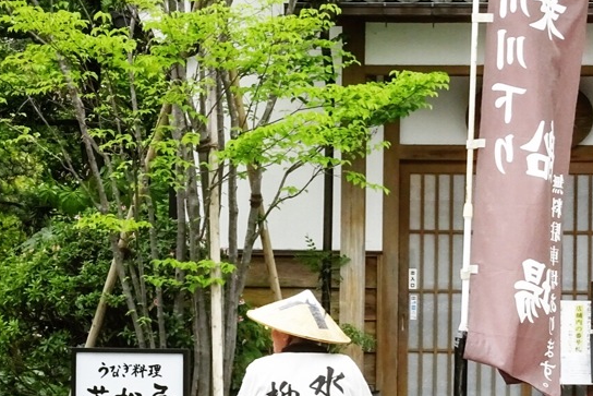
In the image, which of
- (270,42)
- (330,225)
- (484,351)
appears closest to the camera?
(484,351)

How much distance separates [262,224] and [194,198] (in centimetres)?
73

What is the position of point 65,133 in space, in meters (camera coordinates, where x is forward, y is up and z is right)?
(19.67, 0.94, -3.40)

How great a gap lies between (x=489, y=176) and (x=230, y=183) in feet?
21.8

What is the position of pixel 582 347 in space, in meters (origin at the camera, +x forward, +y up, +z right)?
(13.93, -1.60, 3.07)

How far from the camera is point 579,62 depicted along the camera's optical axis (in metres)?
7.02

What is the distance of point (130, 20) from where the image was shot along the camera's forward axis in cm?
1636

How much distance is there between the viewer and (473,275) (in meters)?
6.86

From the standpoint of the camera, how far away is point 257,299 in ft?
46.8

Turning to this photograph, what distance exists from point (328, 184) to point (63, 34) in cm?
339

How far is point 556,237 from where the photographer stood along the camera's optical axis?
6989mm

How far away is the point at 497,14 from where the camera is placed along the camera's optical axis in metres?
6.90

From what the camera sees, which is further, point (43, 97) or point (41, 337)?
point (43, 97)

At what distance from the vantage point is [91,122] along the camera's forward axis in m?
16.5

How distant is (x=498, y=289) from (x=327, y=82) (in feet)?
22.6

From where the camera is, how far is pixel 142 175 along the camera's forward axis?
42.6ft

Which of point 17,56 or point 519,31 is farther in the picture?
point 17,56

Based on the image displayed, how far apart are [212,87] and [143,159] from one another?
111 cm

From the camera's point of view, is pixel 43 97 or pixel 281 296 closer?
pixel 281 296

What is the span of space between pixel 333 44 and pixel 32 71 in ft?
9.85

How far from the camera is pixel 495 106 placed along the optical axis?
683 centimetres

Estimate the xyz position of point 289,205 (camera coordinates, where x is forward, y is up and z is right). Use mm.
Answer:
(14363, -84, -76)

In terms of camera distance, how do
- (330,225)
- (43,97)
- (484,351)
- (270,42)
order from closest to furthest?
(484,351), (270,42), (330,225), (43,97)
